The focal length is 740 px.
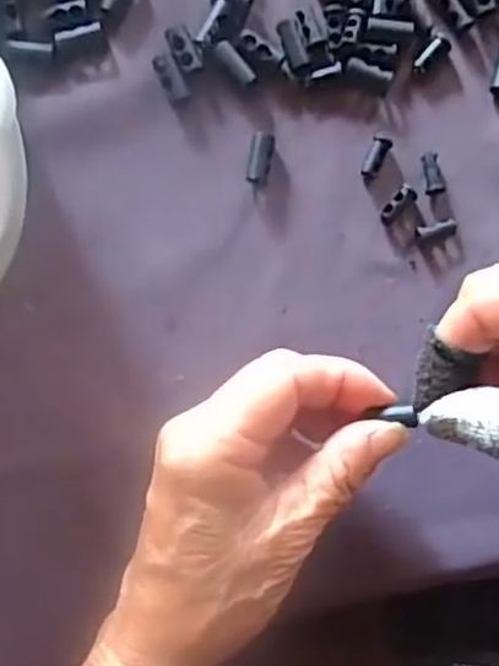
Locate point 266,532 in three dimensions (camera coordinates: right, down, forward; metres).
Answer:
(0.006, 0.065, 0.230)

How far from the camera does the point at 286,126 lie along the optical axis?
30.6cm

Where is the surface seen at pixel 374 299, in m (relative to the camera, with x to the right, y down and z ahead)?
(0.052, -0.012, 0.299)

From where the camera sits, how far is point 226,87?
12.05 inches

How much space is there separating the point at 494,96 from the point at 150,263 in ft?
0.504

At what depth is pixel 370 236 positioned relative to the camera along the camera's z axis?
0.995 feet

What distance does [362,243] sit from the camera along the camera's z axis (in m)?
0.303

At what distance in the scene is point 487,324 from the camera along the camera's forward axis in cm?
22.5

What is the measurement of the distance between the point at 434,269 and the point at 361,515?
0.347 feet

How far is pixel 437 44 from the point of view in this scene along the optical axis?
0.991ft

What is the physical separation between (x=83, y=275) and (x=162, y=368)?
47 mm

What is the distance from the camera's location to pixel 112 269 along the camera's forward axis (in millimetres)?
301

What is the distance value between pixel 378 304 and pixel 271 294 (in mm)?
43

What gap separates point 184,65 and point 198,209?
53mm

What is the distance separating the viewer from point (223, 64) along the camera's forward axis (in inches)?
11.84

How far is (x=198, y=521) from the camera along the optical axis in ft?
0.738

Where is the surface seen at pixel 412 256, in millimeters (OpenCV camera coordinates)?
(68, -30, 303)

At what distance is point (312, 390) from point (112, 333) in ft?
0.313
